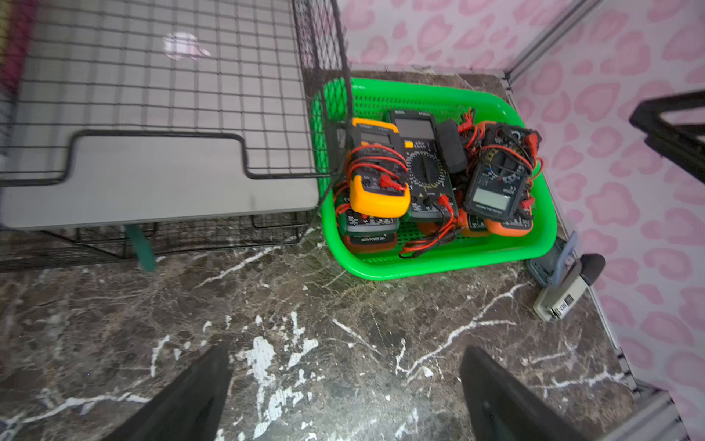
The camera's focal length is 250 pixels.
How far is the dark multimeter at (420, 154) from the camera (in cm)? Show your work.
True size ≈ 16.5 cm
Edge pixels: (411, 110), (434, 221)
Size in the image = √((434 − 411)² + (221 − 110)²) = 113 px
Depth = focal length × true size ÷ size in the image = 250 × 16.5 ÷ 113 = 36.5 cm
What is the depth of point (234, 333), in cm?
31.6
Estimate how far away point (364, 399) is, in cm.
33.6
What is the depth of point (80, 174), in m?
0.176
